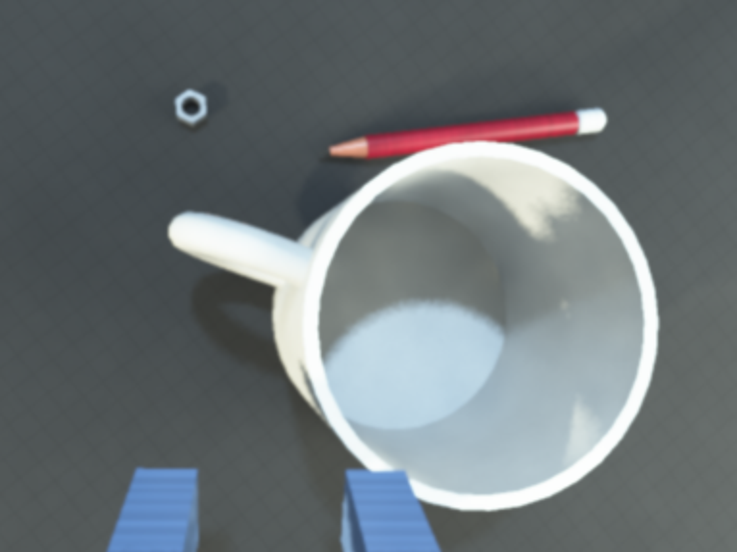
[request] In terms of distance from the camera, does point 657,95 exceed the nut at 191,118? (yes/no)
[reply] yes
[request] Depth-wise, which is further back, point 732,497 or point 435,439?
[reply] point 732,497
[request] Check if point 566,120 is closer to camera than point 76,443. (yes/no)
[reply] no
